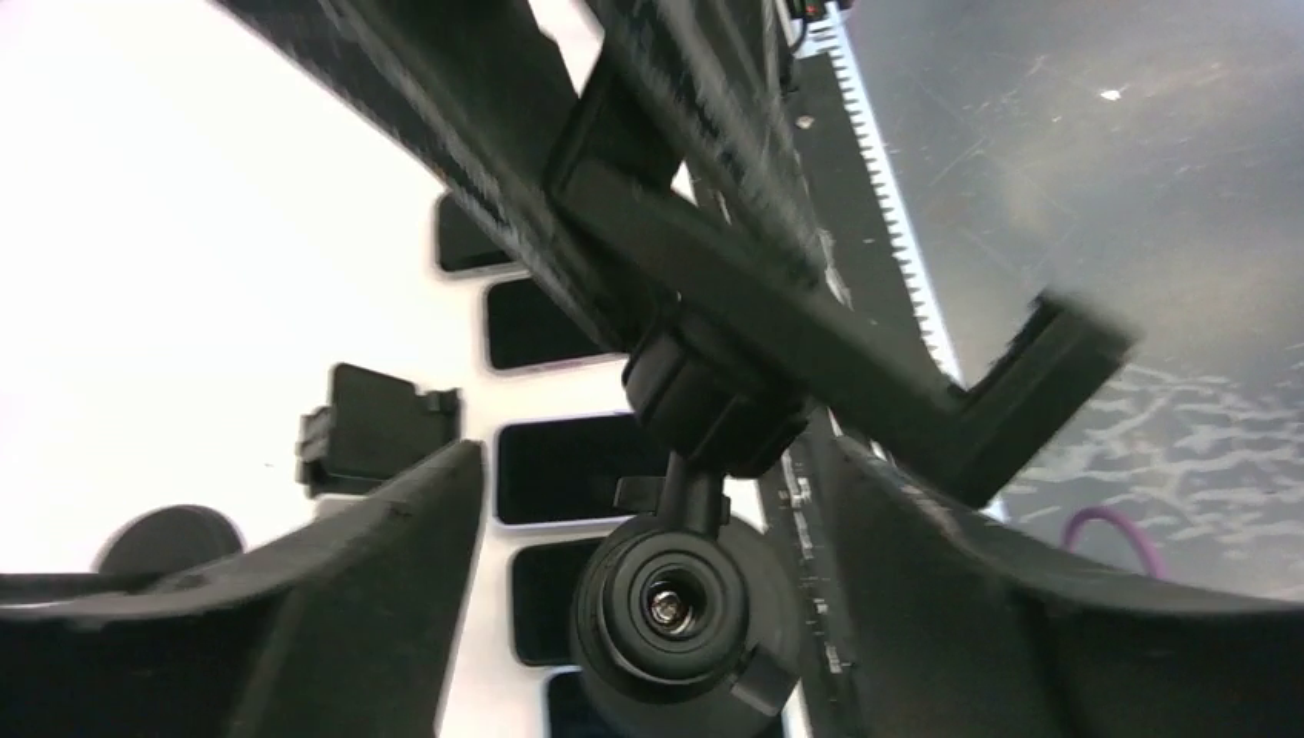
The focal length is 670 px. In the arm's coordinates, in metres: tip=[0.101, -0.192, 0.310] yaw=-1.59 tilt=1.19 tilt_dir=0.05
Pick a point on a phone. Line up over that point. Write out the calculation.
Phone: pixel (563, 460)
Going straight down, the gripper lands at: (734, 535)
Offset right in the picture ≈ -0.114 m
Offset up in the picture ≈ 0.051 m
Picture right, in the arm's axes = (cos(yaw), sin(yaw)) = (cos(-1.59), sin(-1.59)) = (-0.019, -1.000)
Picture up, in the arm's axes = (-sin(yaw), cos(yaw)) = (1.000, -0.019)
Move = offset right · picture right + offset up · picture up = -0.114 · (-0.019, -1.000) + 0.051 · (1.000, -0.019) = (0.053, 0.113) m
New position = tip + move = (0.101, -0.192) + (0.053, 0.113) = (0.154, -0.079) m
Distance to move = √(0.053² + 0.113²) = 0.125 m
Lined up before moving (within 0.02 m)? 0.125 ≥ 0.02, so no
